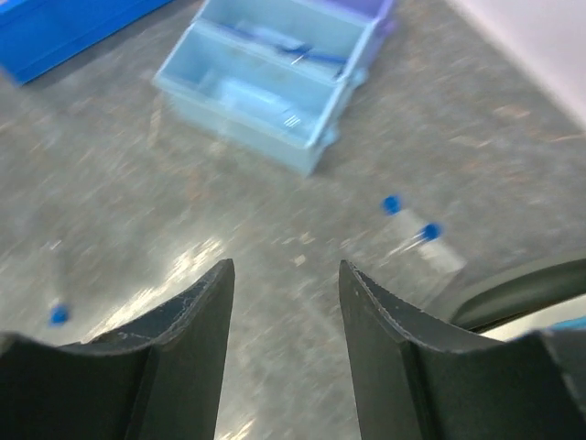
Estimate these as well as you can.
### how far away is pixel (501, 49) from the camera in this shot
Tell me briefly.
Pixel (501, 49) appears at a camera distance of 43.0 cm.

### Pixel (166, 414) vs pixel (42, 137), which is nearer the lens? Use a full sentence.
Comparing pixel (166, 414) and pixel (42, 137), the smaller distance from the camera belongs to pixel (166, 414).

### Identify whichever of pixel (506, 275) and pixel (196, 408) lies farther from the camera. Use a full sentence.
Comparing pixel (196, 408) and pixel (506, 275), the more distant object is pixel (506, 275).

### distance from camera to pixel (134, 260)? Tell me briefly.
The photo places pixel (134, 260) at a depth of 36.8 cm.

